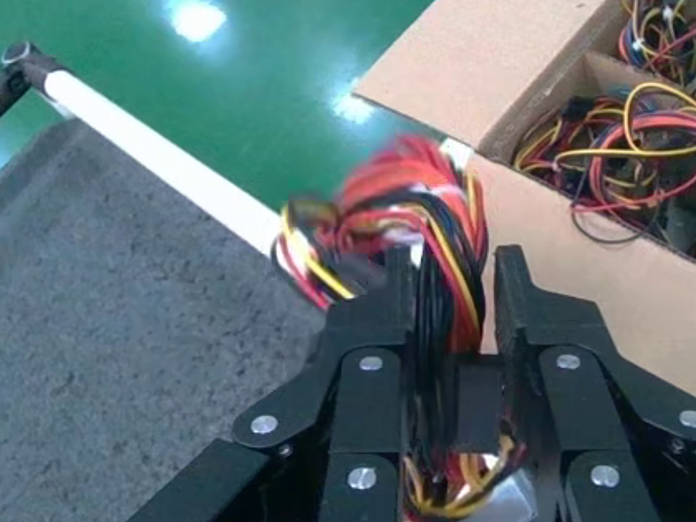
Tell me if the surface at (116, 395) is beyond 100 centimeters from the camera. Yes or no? No.
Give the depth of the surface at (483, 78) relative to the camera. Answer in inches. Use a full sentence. From the viewpoint of this photo, the surface at (483, 78) is 19.6 inches away.
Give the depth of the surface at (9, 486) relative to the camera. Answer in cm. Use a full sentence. The z-distance from the camera to the surface at (9, 486) is 57.0 centimeters.
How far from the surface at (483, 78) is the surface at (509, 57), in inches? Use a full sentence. The distance separating the surface at (509, 57) and the surface at (483, 78) is roughly 1.0 inches.
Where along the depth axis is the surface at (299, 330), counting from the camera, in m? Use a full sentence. The surface at (299, 330) lies at roughly 0.534 meters from the camera.
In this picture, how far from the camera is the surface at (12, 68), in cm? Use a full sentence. The surface at (12, 68) appears at a camera distance of 69.6 centimeters.
